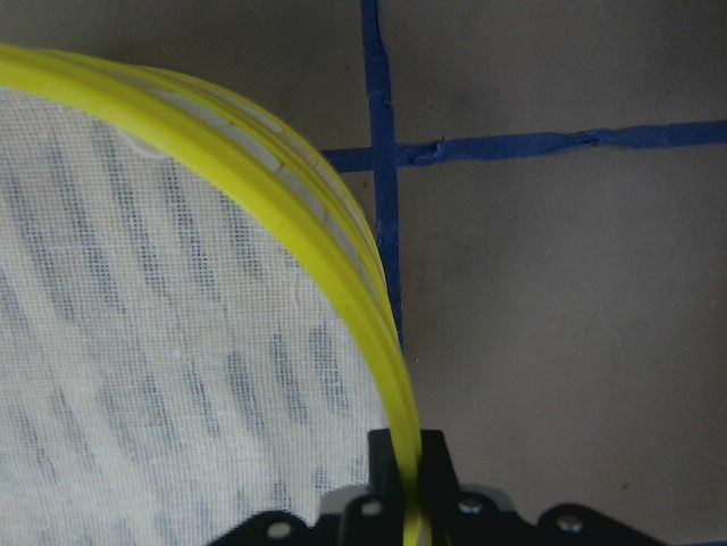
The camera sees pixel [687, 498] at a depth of 29.0 centimeters.
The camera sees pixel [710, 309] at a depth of 25.3 centimeters.
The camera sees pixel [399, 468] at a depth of 13.7 centimeters.
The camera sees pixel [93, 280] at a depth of 18.6 centimeters.
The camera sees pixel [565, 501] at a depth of 28.7 centimeters.
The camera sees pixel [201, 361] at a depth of 19.8 centimeters.
